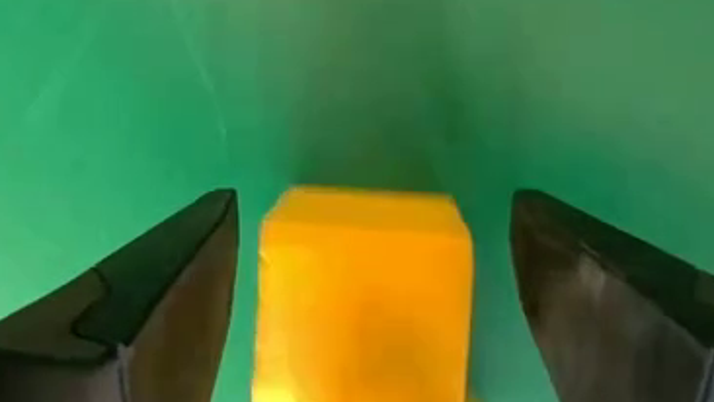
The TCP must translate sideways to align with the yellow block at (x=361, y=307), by five millimetres to the left.
